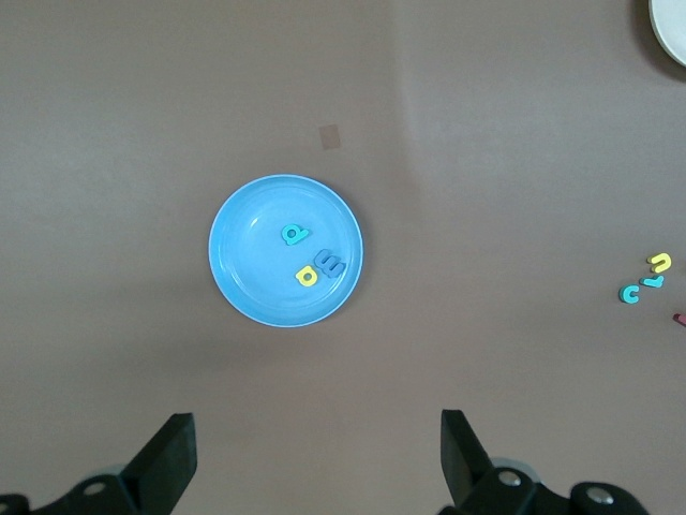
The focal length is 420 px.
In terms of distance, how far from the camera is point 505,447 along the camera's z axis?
603 millimetres

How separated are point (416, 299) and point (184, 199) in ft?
1.113

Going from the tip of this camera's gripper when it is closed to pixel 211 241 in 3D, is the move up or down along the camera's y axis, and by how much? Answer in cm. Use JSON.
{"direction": "up", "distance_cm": 8.8}

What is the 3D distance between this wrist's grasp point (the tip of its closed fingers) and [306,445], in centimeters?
48.6

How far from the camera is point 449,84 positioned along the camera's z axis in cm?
52.8

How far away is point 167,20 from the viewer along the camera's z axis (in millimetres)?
518

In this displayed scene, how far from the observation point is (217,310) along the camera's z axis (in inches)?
22.54

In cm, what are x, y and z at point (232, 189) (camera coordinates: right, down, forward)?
(-15.1, -9.6, 54.8)

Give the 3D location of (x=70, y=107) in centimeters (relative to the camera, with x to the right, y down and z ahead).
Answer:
(-35.8, -20.0, 53.4)

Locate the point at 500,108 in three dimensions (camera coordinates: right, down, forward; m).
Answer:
(0.198, -0.198, 0.533)

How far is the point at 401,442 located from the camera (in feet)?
1.974

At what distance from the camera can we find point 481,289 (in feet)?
1.863

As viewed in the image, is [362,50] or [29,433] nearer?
[362,50]

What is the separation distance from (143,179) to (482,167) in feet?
1.471

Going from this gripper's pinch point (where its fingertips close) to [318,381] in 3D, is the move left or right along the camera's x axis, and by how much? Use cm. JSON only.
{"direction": "left", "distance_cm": 2.9}

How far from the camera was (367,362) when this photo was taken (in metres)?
0.583

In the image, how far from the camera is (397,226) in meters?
0.555

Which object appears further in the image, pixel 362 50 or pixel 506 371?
pixel 506 371

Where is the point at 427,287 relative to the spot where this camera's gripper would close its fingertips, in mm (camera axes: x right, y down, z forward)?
(120, -28, 403)

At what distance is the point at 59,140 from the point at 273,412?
467 millimetres

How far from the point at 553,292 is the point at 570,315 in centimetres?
4.3

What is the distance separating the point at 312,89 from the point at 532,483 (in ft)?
1.693

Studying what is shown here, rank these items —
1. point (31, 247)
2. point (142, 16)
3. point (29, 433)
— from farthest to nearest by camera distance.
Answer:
point (29, 433) > point (31, 247) > point (142, 16)

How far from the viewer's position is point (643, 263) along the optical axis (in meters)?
0.562

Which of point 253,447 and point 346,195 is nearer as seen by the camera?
point 346,195

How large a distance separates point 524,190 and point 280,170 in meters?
0.324

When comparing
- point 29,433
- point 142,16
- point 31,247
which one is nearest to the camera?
point 142,16
